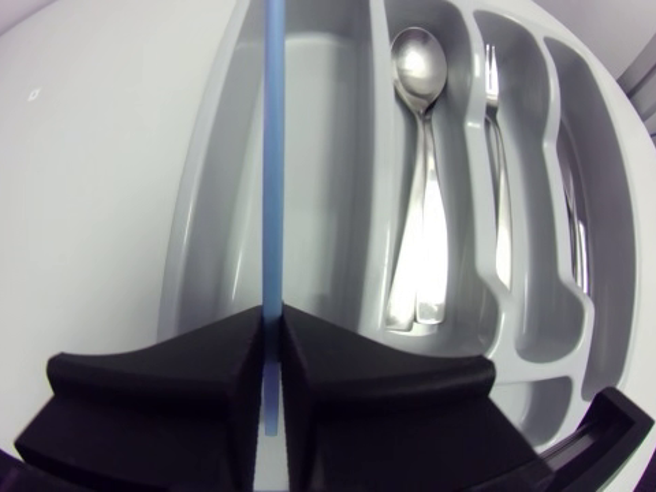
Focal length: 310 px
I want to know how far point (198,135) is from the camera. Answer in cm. Approximately 13 cm.
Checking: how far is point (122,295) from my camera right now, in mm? 162 mm.
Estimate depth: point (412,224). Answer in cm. It's roughly 17 cm from the lens.
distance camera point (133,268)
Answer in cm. Maybe 17 cm.
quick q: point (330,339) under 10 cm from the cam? Yes.
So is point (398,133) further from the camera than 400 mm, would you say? No.
